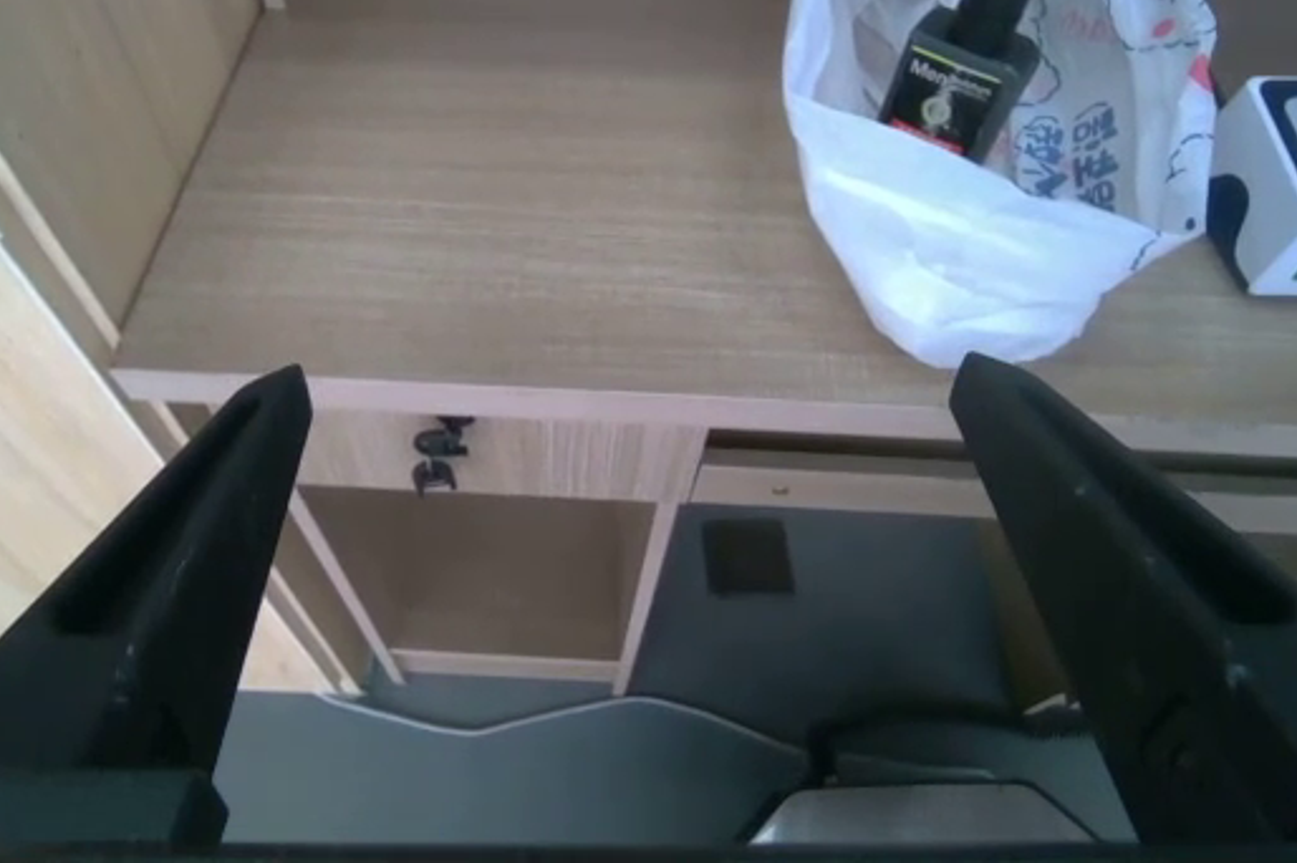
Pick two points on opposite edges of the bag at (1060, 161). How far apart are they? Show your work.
Physical size ≈ 20.6 cm
Endpoints: (801, 161), (1209, 161)
Size in pixels = 1209 − 801 = 408 px
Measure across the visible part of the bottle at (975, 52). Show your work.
Physical size ≈ 6.0 cm
Endpoints: (917, 27), (1030, 77)
Size in pixels = √((1030 − 917)² + (77 − 27)²) = 124 px
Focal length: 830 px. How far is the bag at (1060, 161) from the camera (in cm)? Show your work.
Distance from the camera = focal length × physical size / size in pixels = 830 × 20.6 / 408 = 41.9 cm
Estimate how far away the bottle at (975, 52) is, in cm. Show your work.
Distance from the camera = focal length × physical size / size in pixels = 830 × 6.0 / 124 = 40.2 cm
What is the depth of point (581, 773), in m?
0.982
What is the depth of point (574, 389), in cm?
41.2
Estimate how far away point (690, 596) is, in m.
1.096
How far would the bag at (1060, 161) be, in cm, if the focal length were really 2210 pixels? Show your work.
Distance from the camera = focal length × physical size / size in pixels = 2210 × 20.6 / 408 = 111.6 cm
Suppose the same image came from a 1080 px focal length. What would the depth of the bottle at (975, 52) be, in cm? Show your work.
Distance from the camera = focal length × physical size / size in pixels = 1080 × 6.0 / 124 = 52.3 cm
